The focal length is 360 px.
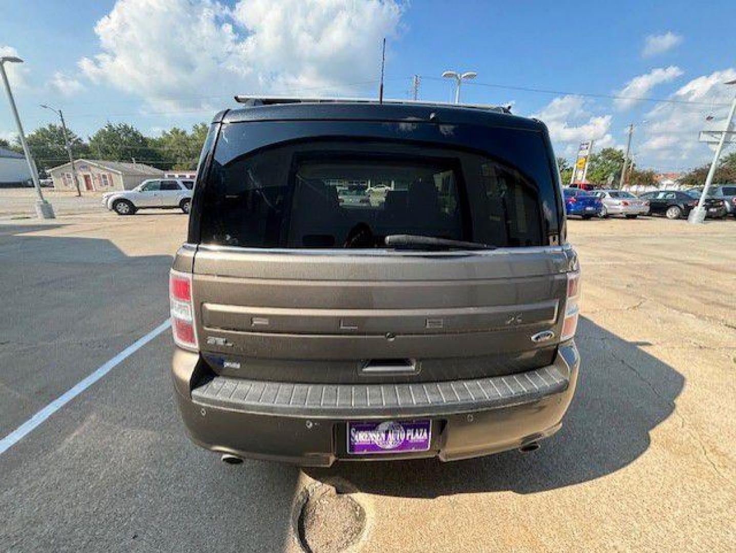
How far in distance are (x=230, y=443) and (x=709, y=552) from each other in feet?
7.83

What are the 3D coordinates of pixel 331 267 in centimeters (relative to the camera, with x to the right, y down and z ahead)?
(-17, -4, 166)

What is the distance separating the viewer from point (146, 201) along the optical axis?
20219 mm

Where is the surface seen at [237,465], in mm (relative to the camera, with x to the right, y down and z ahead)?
(-829, 1206, 2309)

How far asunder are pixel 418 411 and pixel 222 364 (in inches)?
39.0

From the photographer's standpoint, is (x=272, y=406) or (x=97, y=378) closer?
(x=272, y=406)

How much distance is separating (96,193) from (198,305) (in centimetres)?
6817

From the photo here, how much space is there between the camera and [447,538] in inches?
71.9

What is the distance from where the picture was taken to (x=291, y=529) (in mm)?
1850

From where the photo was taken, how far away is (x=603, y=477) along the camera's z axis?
7.32 feet

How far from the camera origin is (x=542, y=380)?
1919 millimetres

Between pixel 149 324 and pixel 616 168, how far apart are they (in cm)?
9634

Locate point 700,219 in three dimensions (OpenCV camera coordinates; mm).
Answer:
(16908, -2874, 18406)

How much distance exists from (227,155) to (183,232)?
41.0 feet

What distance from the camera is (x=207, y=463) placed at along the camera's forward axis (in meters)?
2.29

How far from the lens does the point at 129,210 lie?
794 inches

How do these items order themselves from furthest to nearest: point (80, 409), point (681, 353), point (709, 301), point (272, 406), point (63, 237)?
point (63, 237), point (709, 301), point (681, 353), point (80, 409), point (272, 406)

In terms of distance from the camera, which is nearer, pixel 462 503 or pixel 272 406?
pixel 272 406

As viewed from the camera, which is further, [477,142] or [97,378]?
[97,378]

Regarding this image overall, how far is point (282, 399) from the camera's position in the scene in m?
1.71

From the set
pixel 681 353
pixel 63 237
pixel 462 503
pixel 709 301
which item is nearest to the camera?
pixel 462 503

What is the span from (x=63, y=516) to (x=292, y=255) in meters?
1.88

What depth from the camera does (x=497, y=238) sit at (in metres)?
1.87
